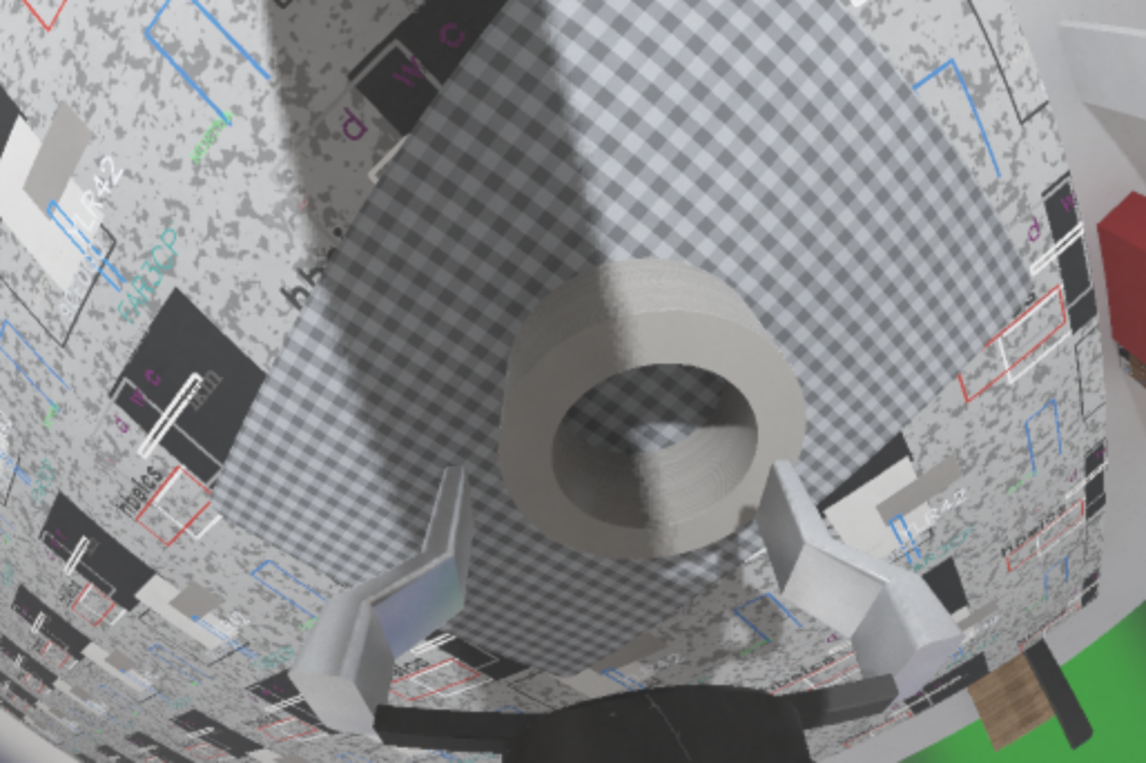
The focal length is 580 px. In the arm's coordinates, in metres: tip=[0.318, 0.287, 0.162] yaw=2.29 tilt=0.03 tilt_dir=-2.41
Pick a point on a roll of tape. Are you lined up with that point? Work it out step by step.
Roll of tape: at (667, 480)
Spot straight below the gripper: (596, 335)
Error right in the picture ~ 0.032 m
Error up in the picture ~ -0.060 m
Picture right, in the arm's axes = (cos(yaw), sin(yaw)) = (cos(2.29), sin(2.29)) = (-0.659, 0.752)
Picture up, in the arm's axes = (-sin(yaw), cos(yaw)) = (-0.752, -0.659)
Move = error right * picture right + error up * picture up = 0.032 * (-0.659, 0.752) + (-0.060) * (-0.752, -0.659) = (0.024, 0.064) m
Goal = tip + move = (0.318, 0.287) + (0.024, 0.064) = (0.342, 0.351) m
Distance to move = sqrt(0.024**2 + 0.064**2) = 0.068 m
Lined up (within 0.02 m)? 0.068 >= 0.02, so no
